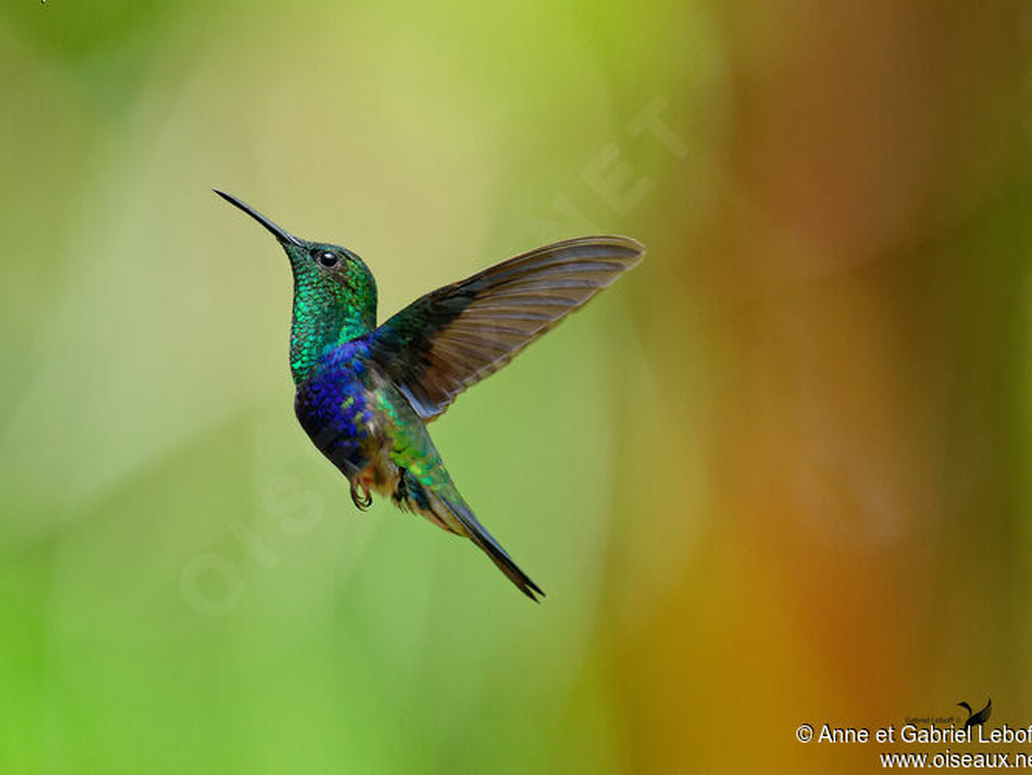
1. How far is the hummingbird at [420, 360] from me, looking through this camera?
30.0 centimeters.
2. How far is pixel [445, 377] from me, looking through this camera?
30.0 centimeters.
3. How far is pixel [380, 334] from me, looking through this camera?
29.7 centimeters.
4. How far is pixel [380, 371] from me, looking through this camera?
30.0 centimeters.
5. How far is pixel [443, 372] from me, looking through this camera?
30.0 centimeters.
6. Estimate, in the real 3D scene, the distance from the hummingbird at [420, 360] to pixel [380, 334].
1.0 centimeters.
